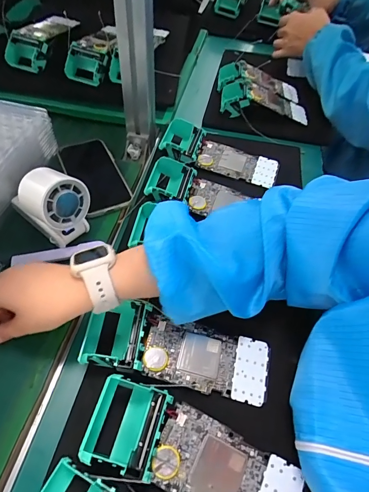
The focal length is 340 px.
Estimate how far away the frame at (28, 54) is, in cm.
63.3
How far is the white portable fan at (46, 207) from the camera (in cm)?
40.5
